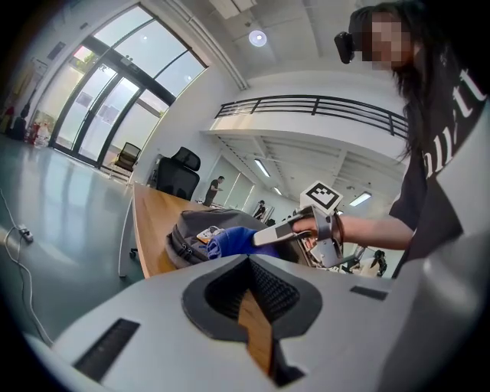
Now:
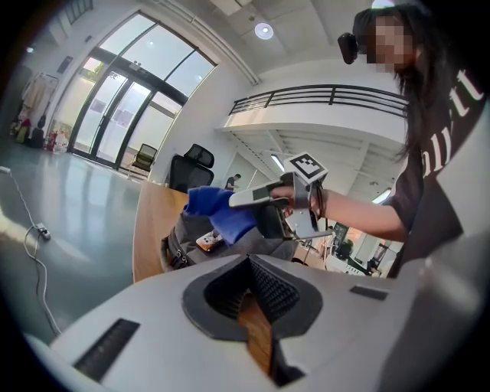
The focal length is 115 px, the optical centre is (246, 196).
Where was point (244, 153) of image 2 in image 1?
[228, 156]
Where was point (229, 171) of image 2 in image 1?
[212, 173]
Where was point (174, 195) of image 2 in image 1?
[163, 197]
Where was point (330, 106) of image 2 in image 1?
[313, 116]
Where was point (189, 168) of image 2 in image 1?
[174, 170]
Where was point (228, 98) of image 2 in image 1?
[215, 101]
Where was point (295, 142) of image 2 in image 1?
[278, 148]
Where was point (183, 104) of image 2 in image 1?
[170, 104]
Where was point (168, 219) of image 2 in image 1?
[163, 219]
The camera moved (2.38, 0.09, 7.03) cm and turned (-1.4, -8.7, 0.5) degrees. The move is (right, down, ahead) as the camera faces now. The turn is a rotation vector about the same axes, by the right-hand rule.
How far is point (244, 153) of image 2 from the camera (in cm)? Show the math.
In image 1: (228, 156)
Lens distortion: small
With the camera's turn undone = (228, 156) rotated by (1.4, 8.7, -0.5) degrees = (245, 153)
Disparity in x = 245 - 244 = 1 px, too small to triangulate
Depth: about 454.5 cm
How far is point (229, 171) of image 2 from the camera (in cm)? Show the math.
In image 1: (212, 173)
Lens distortion: small
With the camera's turn undone = (212, 173) rotated by (1.4, 8.7, -0.5) degrees = (230, 171)
Disparity in x = 230 - 229 = 1 px, too small to triangulate
Depth: about 439.2 cm
